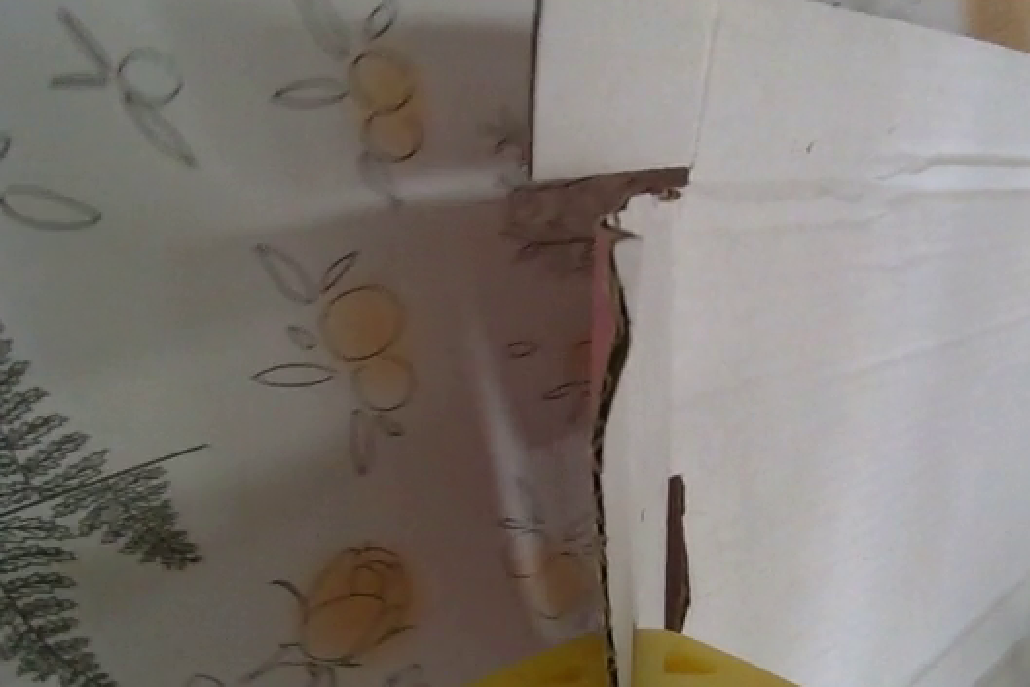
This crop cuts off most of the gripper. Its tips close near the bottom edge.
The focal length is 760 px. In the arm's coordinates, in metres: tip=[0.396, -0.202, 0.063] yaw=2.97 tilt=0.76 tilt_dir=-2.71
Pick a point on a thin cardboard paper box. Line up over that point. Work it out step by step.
Thin cardboard paper box: pixel (847, 438)
Spot straight below the gripper: (455, 584)
Error right in the image ≈ 0.092 m
Error up in the image ≈ 0.018 m
Image right, in the arm's axes = (cos(yaw), sin(yaw)) = (cos(2.97), sin(2.97)) = (-0.985, 0.171)
Image up, in the arm's axes = (-sin(yaw), cos(yaw)) = (-0.171, -0.985)
Move = error right × image right + error up × image up = 0.092 × (-0.985, 0.171) + 0.018 × (-0.171, -0.985) = (-0.094, -0.002) m
Target = tip + move = (0.396, -0.202) + (-0.094, -0.002) = (0.302, -0.204) m
Distance to move = √((-0.094)² + (-0.002)²) = 0.094 m
Lined up before moving (within 0.02 m)? 0.094 ≥ 0.02, so no
